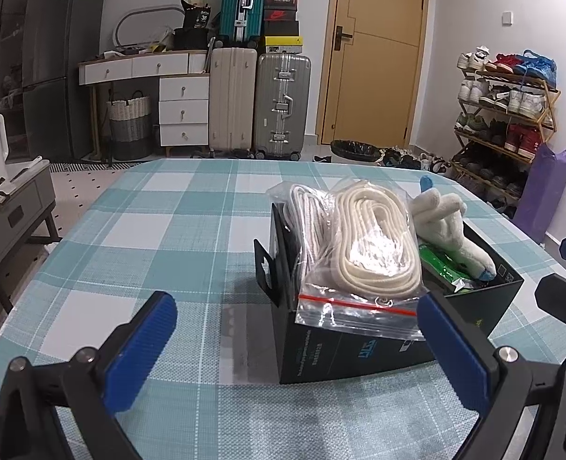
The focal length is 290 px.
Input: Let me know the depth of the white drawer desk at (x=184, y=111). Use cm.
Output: around 170.3 cm
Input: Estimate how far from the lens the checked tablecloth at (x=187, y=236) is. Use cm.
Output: around 31.2 cm
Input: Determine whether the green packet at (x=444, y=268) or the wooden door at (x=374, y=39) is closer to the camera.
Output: the green packet
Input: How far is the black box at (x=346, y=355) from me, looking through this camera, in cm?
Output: around 15.3 cm
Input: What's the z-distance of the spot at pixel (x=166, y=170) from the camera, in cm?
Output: around 48.2 cm
